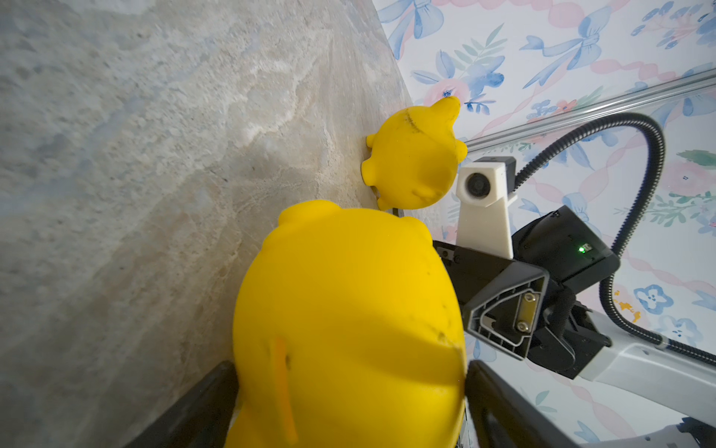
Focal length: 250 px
Question: Quick check: width of the piggy bank seen at (418, 154)?
Answer: 128mm

